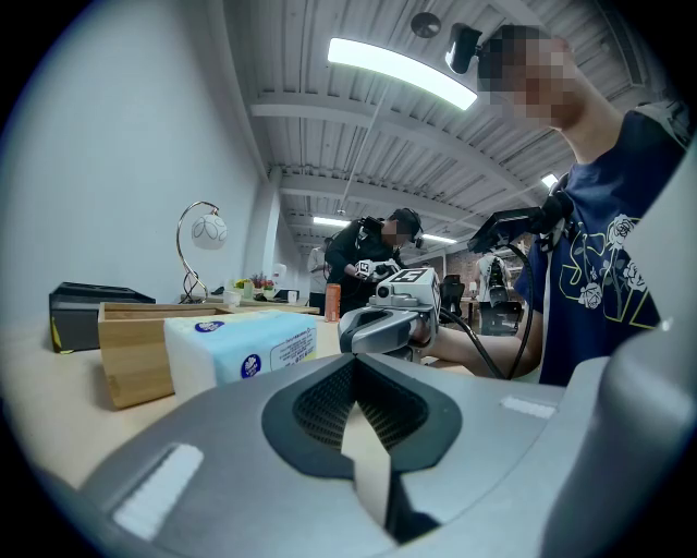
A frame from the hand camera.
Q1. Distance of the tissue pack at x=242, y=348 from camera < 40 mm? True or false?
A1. False.

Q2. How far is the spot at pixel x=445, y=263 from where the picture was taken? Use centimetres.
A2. Around 465.9 cm.

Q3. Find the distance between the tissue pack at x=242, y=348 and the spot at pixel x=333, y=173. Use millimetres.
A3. Around 3360 mm.

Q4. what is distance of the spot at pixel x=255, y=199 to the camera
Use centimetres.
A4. Around 227.1 cm.

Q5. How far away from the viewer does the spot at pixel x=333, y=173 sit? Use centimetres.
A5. Around 279.0 cm.

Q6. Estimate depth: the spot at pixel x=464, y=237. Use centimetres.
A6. Around 434.2 cm.

